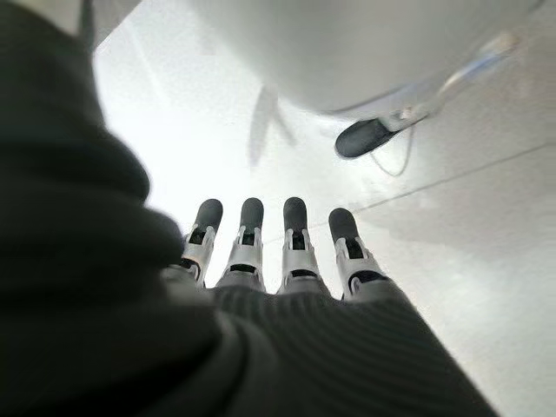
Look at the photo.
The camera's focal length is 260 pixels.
Distance to point (546, 228) exceeds distance to point (60, 399) by how much?
A: 9.1 cm
B: 40.5 cm
C: 19.2 cm
D: 4.3 cm
B
Distance to point (259, 97) exceeds distance to point (505, 163) by how much?
A: 13.2 cm
B: 20.5 cm
A
What's the distance from my viewpoint to point (519, 321)?
A: 48.3 cm
B: 11.2 cm
C: 23.3 cm
D: 5.4 cm
A
20 cm: is point (495, 253) farther than that from the camera?
A: Yes
B: No
A
What distance separates point (421, 199) from the camera?
A: 50.2 cm
B: 89.8 cm
A
